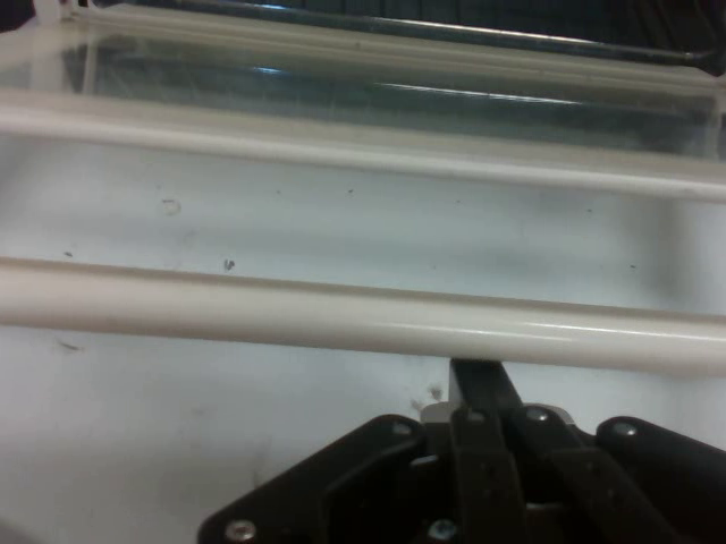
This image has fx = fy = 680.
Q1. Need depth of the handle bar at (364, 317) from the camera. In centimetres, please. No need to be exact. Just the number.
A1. 19

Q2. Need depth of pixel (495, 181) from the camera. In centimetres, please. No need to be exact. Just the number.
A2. 18

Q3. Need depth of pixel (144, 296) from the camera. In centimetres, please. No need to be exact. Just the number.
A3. 18

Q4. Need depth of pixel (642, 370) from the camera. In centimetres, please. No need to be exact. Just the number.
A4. 19

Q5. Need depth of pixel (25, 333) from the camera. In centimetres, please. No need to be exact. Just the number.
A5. 31

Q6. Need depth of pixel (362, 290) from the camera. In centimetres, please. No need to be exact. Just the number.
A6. 19

